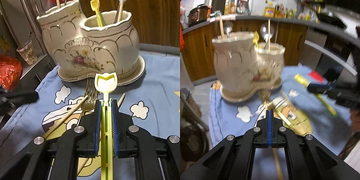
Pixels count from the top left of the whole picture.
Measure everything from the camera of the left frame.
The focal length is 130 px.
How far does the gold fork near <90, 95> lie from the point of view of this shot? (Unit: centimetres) 23.8 cm.
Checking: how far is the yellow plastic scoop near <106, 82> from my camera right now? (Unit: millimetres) 141 mm.
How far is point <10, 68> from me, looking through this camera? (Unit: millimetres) 437 mm.
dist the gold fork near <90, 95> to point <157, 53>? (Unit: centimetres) 101.6 cm.
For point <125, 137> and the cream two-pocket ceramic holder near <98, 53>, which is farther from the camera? The cream two-pocket ceramic holder near <98, 53>.
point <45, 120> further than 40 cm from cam No.
